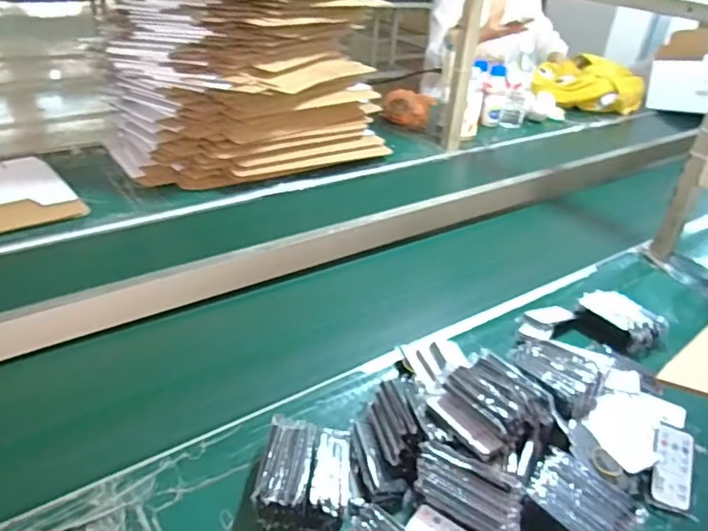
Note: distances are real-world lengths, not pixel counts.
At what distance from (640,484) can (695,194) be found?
1.861 ft

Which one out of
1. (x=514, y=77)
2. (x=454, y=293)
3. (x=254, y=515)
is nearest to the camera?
(x=254, y=515)

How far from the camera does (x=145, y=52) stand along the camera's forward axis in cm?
103.6

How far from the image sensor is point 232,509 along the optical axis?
527 mm

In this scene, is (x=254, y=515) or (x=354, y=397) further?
(x=354, y=397)

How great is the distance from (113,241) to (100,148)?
0.42 meters

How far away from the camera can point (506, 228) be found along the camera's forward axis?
3.456 ft

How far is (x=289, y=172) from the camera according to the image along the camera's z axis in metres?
1.16

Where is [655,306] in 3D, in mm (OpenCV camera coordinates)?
(480, 65, 855)

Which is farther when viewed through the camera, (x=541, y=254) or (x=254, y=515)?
(x=541, y=254)

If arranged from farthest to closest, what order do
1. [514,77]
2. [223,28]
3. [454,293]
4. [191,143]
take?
1. [514,77]
2. [191,143]
3. [223,28]
4. [454,293]

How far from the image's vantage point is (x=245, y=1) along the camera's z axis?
0.96 m

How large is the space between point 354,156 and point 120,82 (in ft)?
1.67

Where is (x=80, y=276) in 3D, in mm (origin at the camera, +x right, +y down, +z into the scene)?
(-466, 19, 923)

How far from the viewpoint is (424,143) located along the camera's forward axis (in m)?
1.42

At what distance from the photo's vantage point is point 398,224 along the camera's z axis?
941 millimetres

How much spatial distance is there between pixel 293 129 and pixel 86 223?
451mm

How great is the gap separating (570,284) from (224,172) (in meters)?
0.69

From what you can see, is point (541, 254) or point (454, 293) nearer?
point (454, 293)

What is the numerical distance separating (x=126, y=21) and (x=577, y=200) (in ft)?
3.33

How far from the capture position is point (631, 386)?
0.68 m

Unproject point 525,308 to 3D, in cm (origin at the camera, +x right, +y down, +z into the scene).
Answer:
(25.9, 6.5, 81.4)

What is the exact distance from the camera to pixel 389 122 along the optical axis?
1.56 metres
